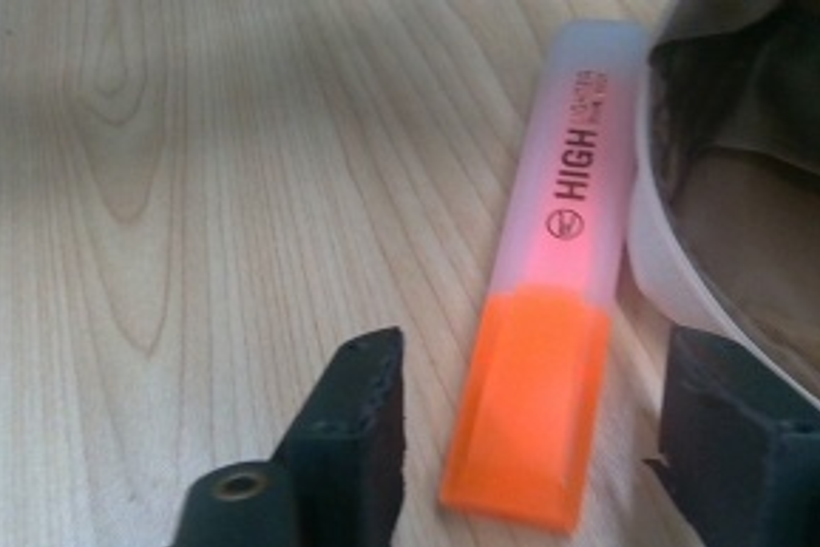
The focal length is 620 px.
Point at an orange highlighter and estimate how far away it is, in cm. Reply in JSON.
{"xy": [529, 398], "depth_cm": 10.8}
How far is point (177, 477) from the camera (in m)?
0.12
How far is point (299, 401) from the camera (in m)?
0.13
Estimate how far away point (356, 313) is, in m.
0.13
